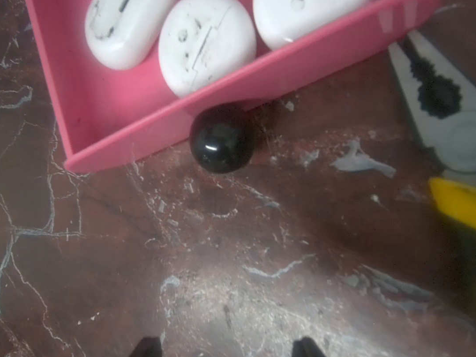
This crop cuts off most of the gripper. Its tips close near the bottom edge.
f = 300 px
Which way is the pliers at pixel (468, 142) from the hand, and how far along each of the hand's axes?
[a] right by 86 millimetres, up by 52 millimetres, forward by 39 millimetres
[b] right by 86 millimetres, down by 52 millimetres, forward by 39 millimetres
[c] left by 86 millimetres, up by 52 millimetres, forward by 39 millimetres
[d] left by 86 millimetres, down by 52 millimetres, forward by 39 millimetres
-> a
